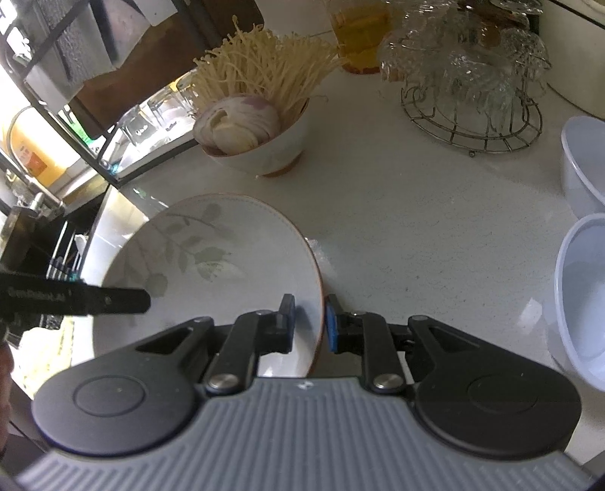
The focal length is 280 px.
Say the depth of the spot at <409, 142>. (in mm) 255
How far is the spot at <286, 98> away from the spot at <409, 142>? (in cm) 12.7
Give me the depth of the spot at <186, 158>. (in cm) 38.0
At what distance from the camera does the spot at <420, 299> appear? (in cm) 17.9
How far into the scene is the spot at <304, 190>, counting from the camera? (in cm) 26.6
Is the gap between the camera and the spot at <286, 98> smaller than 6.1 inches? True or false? false
